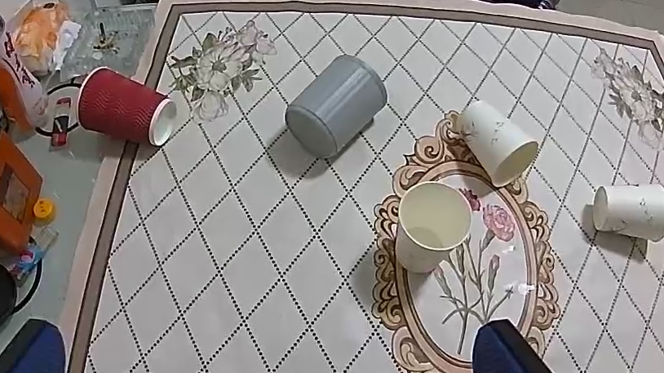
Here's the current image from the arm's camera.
Q1. A curtain drawn sideways across the camera's view hides the red cup @ (126,117) sooner than the grey cup @ (334,117). Was it drawn from the left or right?
A1. left

Q2. From the camera's view, the space between the red cup @ (126,117) and the cream cup @ (431,225) lies on which side of the cream cup @ (431,225), right or left?
A2. left

